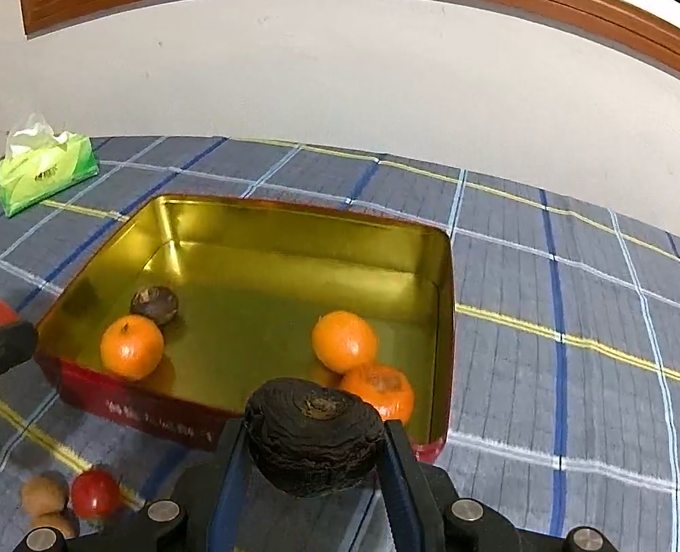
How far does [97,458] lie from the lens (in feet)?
0.621

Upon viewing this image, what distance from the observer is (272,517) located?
17.7 centimetres

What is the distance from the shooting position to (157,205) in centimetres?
31.5

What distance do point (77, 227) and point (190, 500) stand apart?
39.3 centimetres

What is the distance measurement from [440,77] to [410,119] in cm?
8.0

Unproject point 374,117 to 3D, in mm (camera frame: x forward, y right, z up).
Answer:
(606, 55, 243)

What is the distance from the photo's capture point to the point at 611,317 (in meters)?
0.310

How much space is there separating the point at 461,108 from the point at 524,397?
45.9 centimetres

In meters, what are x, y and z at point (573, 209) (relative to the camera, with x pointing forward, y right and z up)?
(0.455, 0.287, 0.089)

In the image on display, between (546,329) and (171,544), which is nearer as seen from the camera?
(171,544)

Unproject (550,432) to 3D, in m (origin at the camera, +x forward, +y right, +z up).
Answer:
(0.223, 0.132, -0.093)

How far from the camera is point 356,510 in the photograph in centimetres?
18.3

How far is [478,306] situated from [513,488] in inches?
5.72

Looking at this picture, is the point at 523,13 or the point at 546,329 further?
the point at 523,13

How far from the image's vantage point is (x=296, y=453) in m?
0.096

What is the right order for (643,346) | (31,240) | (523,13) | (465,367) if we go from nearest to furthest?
(465,367), (643,346), (31,240), (523,13)

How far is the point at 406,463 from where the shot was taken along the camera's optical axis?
0.091 metres

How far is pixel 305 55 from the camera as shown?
0.572m

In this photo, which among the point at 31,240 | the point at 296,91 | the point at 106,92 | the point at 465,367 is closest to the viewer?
the point at 465,367

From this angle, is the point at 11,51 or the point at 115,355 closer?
the point at 115,355

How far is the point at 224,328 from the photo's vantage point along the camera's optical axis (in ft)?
0.899

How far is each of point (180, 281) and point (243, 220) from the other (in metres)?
0.070

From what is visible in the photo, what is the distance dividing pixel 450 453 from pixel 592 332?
0.174 metres
